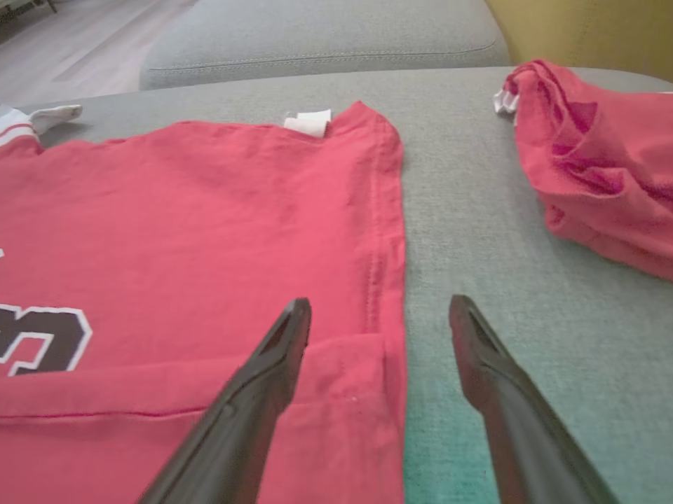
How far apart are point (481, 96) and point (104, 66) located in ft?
5.923

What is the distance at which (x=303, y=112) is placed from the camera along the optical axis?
0.879 feet

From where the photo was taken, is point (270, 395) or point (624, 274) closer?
point (270, 395)

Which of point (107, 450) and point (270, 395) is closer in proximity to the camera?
point (270, 395)

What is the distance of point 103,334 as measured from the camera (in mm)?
158

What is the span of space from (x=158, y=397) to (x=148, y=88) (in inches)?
20.86

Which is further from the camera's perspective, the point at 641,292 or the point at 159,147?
the point at 159,147

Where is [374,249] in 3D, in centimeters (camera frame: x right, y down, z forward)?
(1.9, -0.1, 16.7)

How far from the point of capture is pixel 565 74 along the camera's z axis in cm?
17.3

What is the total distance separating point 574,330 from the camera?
0.132m

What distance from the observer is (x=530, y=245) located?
6.37 inches

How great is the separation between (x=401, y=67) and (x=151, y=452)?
48.8 cm

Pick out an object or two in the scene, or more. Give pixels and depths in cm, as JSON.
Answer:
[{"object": "crumpled red cloth", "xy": [661, 176], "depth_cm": 13.6}]

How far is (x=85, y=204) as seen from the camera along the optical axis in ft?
0.706

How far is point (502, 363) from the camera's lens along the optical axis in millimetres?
74

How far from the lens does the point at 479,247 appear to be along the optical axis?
164mm

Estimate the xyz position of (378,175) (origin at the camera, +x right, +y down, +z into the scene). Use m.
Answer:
(0.025, -0.045, 0.203)

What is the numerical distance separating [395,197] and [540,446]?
0.496 ft
